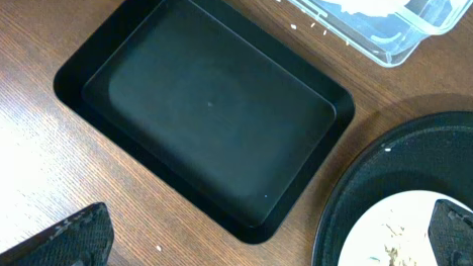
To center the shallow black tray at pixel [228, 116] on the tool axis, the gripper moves 5.1 centimeters left and 10.7 centimeters down.
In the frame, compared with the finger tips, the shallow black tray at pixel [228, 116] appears higher.
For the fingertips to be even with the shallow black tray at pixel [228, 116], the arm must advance 25.8 centimeters.
